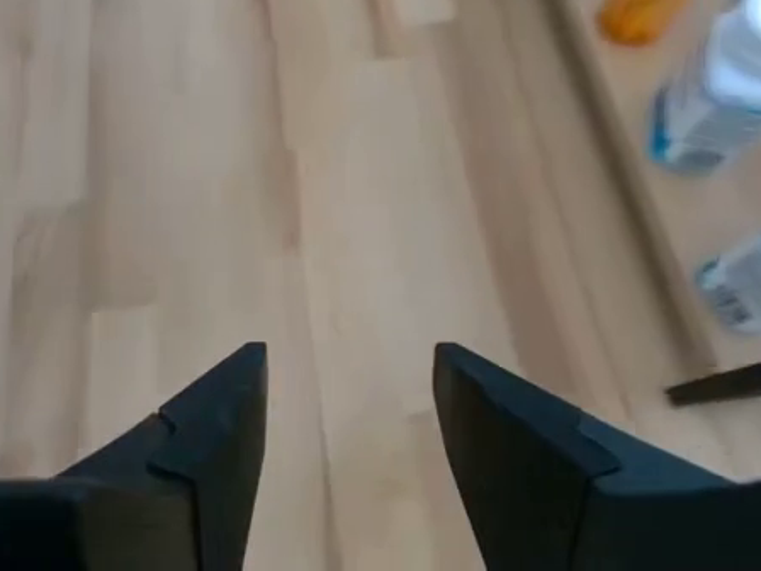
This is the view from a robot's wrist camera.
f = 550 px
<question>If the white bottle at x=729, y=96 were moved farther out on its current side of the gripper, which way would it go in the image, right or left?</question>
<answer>Right</answer>
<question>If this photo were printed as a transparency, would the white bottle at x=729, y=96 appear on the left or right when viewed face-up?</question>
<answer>Right</answer>
